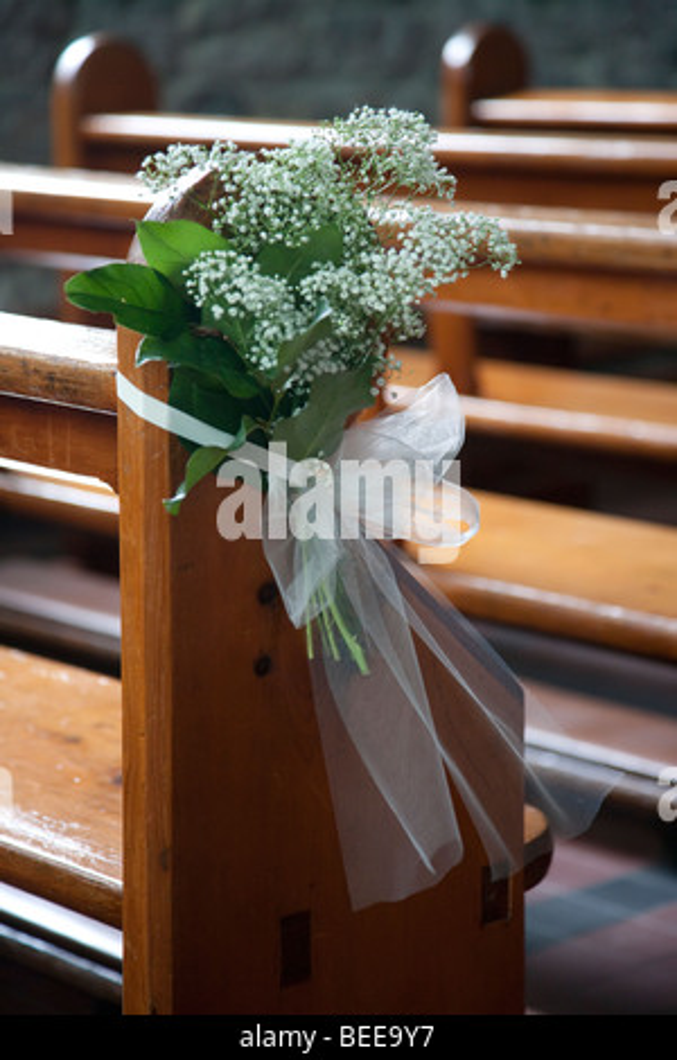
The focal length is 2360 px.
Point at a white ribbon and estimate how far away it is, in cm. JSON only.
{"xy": [402, 659], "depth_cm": 171.0}
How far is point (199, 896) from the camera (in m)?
1.69
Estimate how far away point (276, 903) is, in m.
1.74
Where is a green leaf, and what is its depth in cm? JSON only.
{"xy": [132, 298], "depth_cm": 156.9}
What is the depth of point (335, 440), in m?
1.65
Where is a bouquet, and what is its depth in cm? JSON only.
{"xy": [296, 386], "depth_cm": 162.7}
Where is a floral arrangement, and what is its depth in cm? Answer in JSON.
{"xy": [292, 289], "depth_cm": 160.9}
